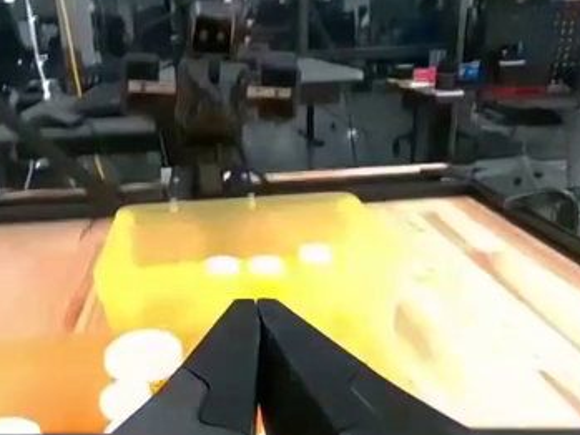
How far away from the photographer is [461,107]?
2664 mm

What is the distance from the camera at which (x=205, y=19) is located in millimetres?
572

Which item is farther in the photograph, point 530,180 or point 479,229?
point 530,180

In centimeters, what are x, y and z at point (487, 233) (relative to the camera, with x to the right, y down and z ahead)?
(23.1, 1.9, 68.4)

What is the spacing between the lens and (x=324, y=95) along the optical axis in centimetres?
116.6

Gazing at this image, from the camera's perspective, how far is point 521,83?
2512 millimetres

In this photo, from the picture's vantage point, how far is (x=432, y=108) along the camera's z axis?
274.4 centimetres

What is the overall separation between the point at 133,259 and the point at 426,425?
0.552m

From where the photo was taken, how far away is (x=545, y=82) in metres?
2.520

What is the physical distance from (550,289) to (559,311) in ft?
0.137

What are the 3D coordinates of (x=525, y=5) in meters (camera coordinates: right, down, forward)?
(0.947, -0.865, 2.380)

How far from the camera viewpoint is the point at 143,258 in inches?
23.07

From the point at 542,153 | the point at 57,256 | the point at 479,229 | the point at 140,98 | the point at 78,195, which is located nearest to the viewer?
the point at 140,98

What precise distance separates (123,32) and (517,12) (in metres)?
2.431

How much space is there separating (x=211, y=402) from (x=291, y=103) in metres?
0.567

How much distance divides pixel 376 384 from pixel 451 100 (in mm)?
2690

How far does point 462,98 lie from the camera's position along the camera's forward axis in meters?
2.604

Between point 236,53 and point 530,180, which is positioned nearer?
point 236,53

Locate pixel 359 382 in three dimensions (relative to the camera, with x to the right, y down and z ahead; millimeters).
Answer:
(9, 21, 71)

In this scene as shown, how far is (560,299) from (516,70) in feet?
7.205

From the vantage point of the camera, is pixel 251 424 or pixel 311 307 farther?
pixel 311 307

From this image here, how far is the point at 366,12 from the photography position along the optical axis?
3590 mm

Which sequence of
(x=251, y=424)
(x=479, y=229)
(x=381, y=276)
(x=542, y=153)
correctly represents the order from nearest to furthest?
(x=251, y=424), (x=381, y=276), (x=479, y=229), (x=542, y=153)
